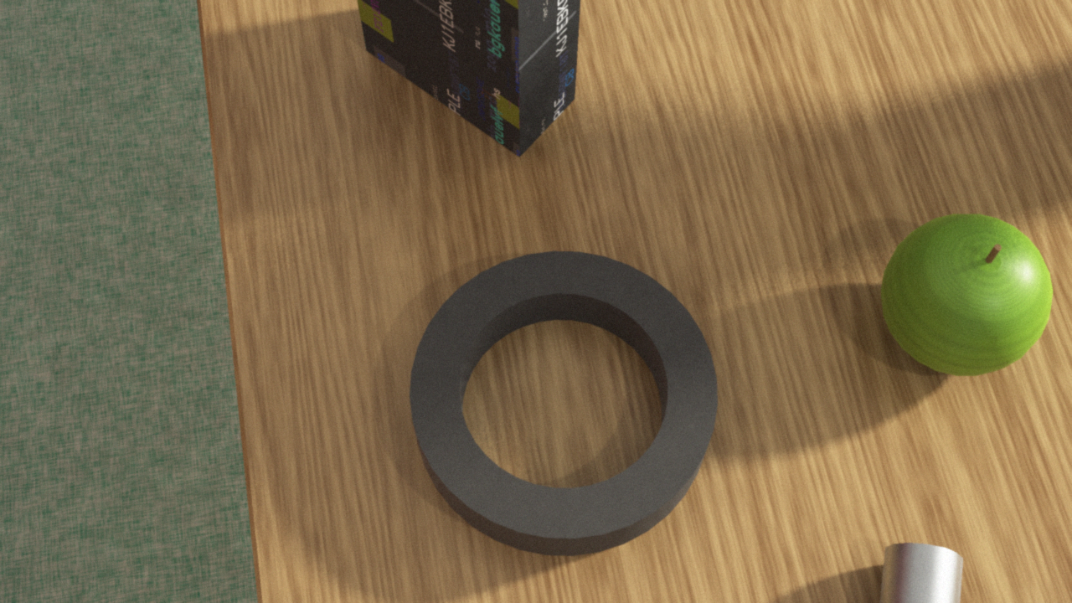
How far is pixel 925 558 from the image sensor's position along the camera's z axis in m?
0.454

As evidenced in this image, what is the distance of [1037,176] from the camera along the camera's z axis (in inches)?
21.65

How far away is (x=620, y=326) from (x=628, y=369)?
0.018m

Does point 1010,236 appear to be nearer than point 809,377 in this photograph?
Yes

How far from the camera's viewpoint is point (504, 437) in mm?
500

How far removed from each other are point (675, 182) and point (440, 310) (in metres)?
0.119

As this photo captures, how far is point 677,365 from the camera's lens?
486mm

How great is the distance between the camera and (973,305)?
0.467m

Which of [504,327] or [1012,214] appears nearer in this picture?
[504,327]

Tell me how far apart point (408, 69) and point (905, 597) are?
0.289 meters

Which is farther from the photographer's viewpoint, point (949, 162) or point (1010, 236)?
point (949, 162)

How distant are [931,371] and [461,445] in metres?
0.185

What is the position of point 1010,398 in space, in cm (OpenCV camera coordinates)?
(18.2, 3.7, 50.8)

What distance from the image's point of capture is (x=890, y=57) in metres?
0.575

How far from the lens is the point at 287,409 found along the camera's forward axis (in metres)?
0.504

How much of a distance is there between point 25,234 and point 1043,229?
1.066 meters

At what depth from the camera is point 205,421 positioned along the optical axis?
124.3 centimetres

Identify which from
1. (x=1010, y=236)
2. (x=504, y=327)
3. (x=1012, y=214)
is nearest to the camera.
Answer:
(x=1010, y=236)

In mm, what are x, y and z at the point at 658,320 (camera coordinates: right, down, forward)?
(46, 7, 494)

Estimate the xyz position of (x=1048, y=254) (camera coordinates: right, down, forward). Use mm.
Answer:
(207, -19, 534)

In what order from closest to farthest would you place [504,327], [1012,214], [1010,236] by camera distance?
[1010,236] < [504,327] < [1012,214]

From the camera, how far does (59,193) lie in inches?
53.03

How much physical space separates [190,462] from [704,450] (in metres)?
0.849
